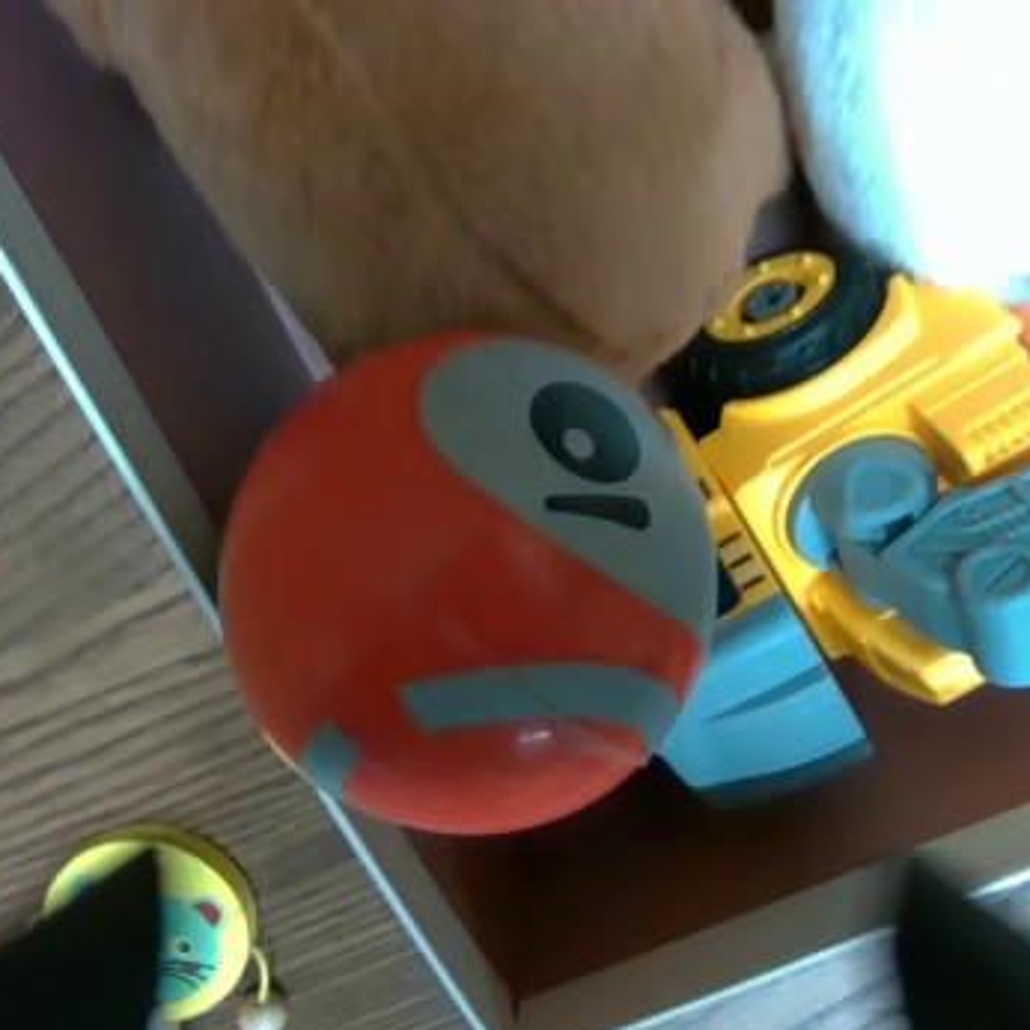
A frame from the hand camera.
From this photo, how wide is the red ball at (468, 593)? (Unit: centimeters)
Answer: 5.2 cm
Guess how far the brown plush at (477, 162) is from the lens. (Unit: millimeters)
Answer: 115 mm
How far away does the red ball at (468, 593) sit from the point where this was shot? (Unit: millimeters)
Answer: 92 mm
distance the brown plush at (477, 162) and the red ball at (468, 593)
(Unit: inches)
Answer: 2.2 in
